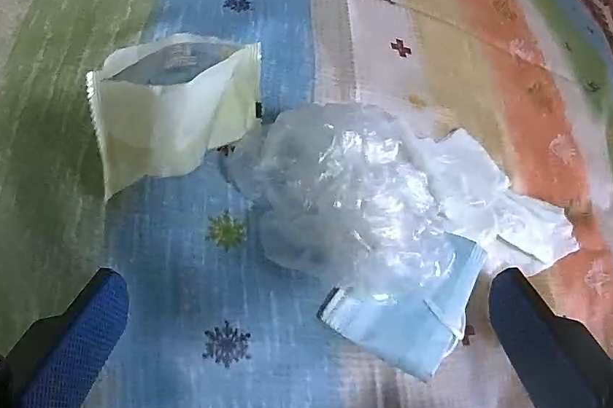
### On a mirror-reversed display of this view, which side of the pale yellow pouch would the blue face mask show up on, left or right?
Left

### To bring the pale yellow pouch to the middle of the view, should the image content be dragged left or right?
Right

